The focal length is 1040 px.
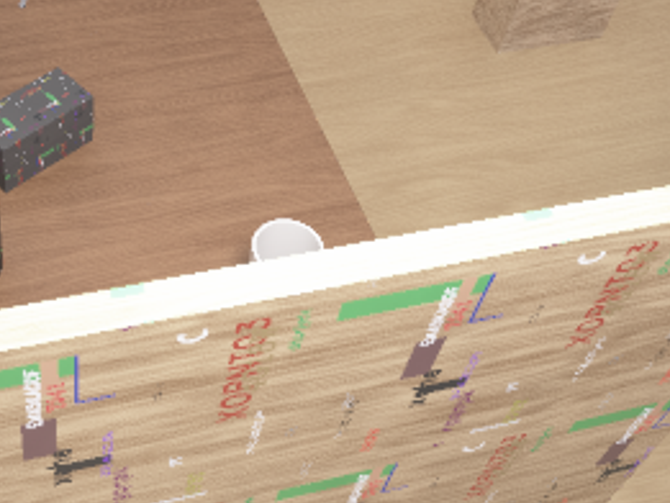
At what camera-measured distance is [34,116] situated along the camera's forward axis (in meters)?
1.088

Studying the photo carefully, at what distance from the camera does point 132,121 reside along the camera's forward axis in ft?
3.961

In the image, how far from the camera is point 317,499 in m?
0.678

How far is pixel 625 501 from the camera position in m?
1.970

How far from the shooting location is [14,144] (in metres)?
1.062
